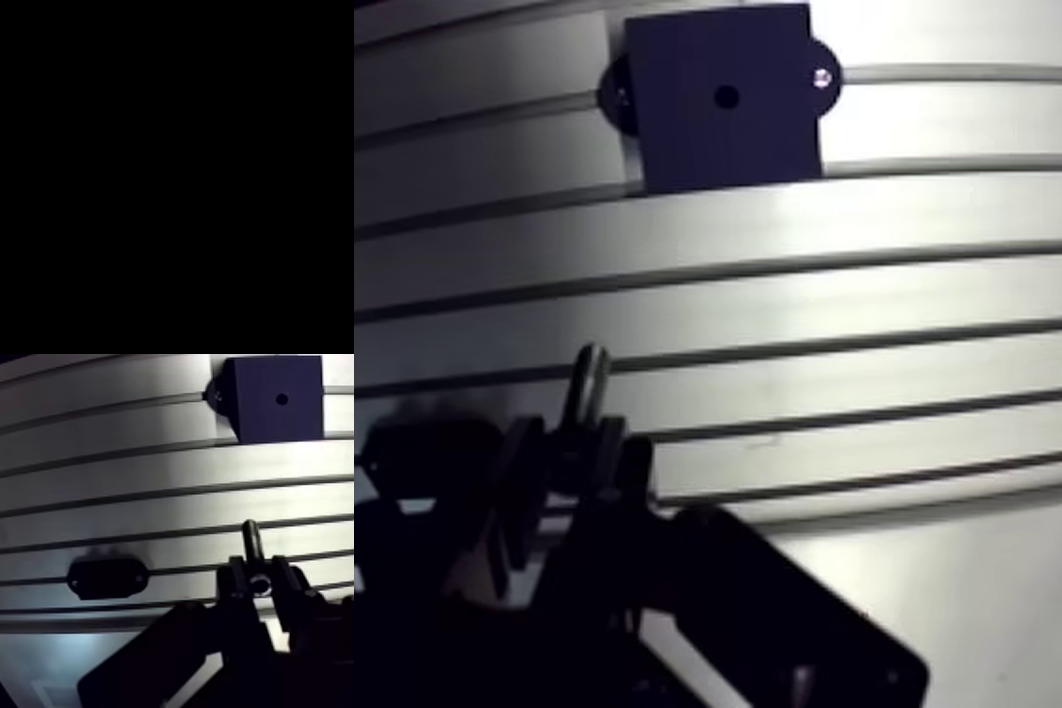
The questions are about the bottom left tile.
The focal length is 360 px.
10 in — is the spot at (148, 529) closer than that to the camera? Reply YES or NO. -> NO
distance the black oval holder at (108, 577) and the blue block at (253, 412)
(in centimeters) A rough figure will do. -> 26
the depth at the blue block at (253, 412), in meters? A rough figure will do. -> 0.28
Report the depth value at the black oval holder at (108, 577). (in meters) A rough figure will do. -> 0.43
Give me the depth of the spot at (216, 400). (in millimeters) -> 333
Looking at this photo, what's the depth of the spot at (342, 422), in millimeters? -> 344
